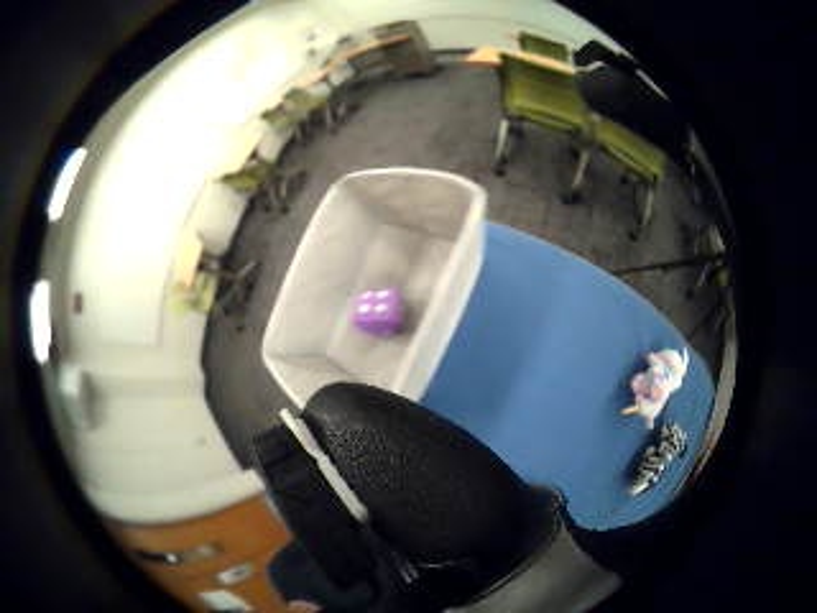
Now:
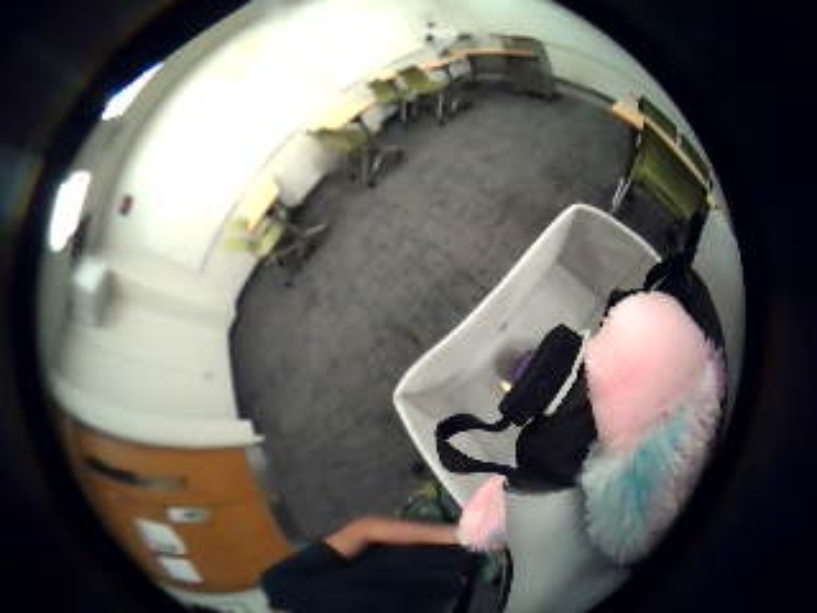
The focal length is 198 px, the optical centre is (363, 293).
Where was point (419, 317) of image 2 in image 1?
hidden
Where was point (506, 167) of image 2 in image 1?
[397, 153]
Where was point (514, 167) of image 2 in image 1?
[404, 150]
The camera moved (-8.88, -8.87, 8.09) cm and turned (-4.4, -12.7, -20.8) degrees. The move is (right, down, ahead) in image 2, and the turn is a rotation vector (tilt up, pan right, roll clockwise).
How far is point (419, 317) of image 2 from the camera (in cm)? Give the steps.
Match in image 1: hidden, so can't triangulate
Depth by eye: about 118.2 cm
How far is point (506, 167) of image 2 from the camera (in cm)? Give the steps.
Match in image 1: (397, 153)
Lens distortion: too large to triangulate
Depth by eye: about 110.7 cm
